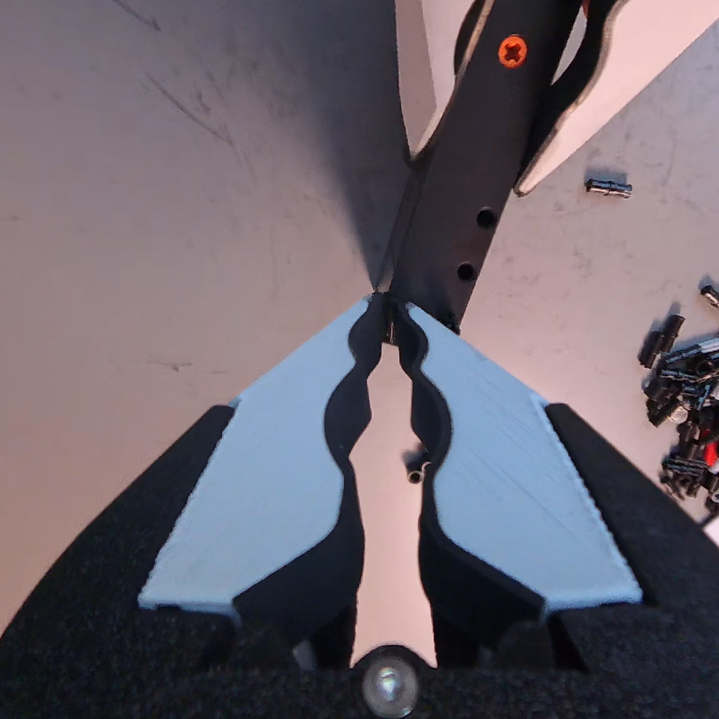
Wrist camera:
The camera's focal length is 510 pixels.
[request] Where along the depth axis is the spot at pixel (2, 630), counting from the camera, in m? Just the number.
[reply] 0.285
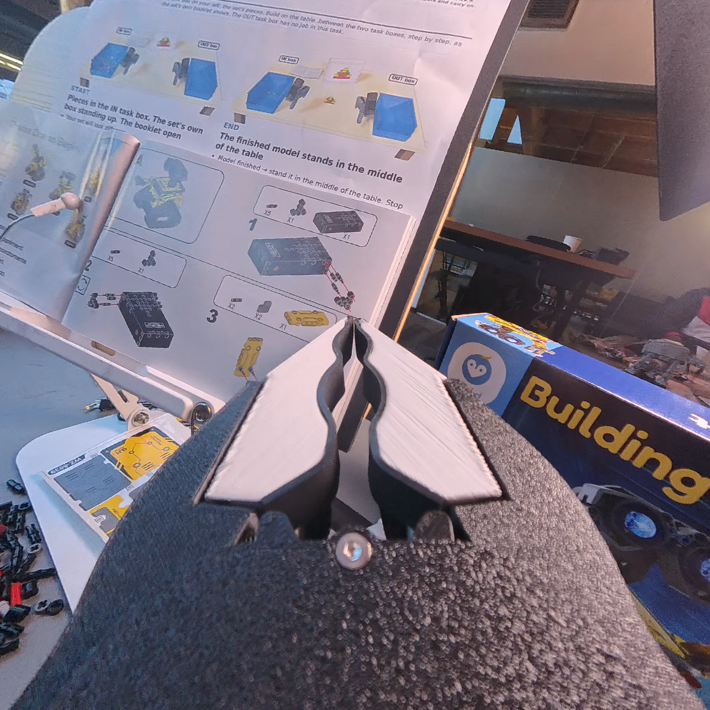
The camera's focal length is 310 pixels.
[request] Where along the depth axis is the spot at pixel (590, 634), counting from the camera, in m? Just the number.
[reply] 0.043
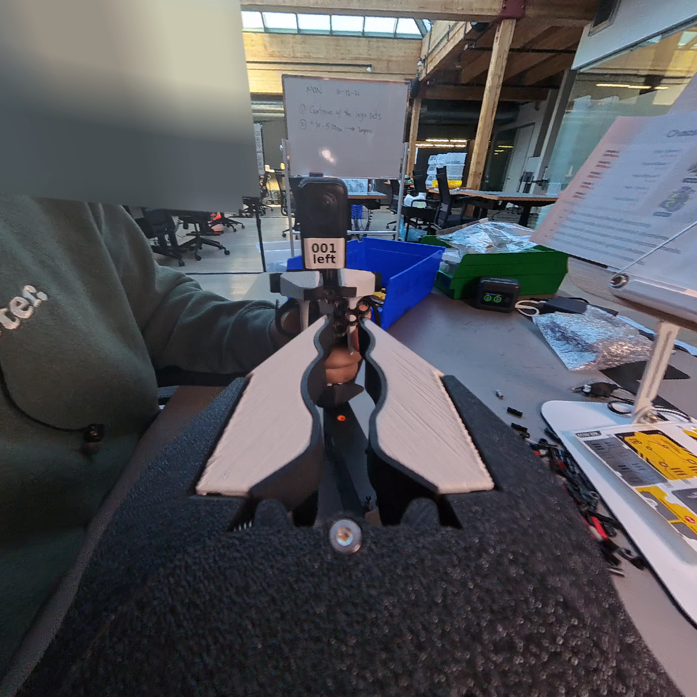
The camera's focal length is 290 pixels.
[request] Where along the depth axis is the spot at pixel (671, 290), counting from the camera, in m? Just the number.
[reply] 0.205
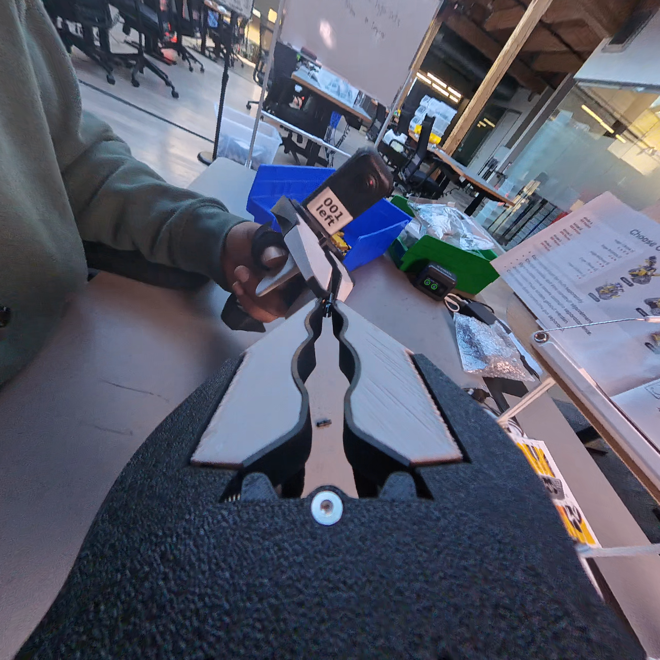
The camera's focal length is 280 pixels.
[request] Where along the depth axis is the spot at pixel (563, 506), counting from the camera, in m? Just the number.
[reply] 0.350
